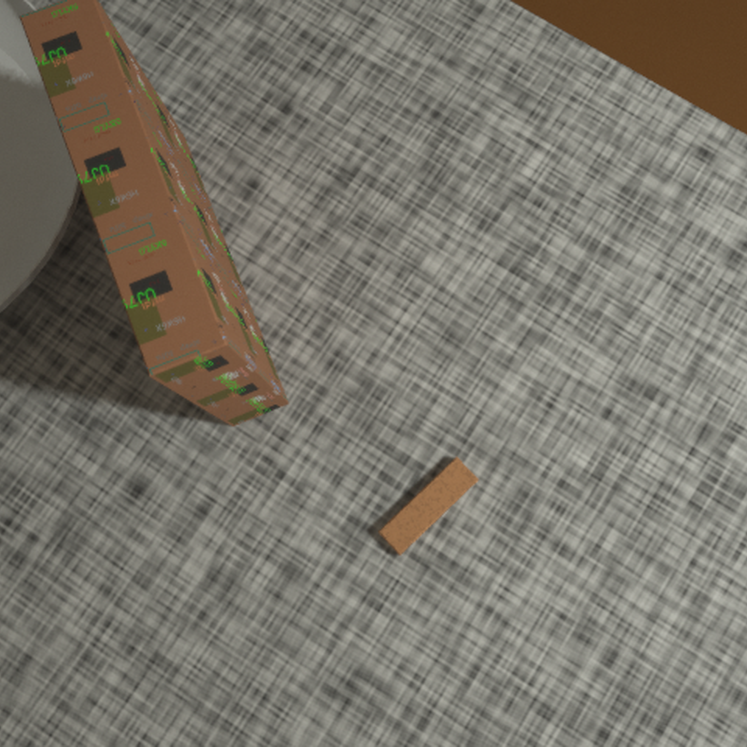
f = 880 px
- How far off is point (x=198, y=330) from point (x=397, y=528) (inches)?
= 6.7
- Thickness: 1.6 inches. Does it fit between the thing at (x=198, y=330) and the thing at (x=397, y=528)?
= yes
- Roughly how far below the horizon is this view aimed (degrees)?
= 77
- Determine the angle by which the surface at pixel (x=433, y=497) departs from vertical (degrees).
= 90
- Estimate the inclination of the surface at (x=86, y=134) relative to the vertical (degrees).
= 90
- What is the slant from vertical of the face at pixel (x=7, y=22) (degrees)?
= 60
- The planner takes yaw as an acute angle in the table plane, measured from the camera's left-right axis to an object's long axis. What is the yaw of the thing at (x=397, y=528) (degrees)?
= 43
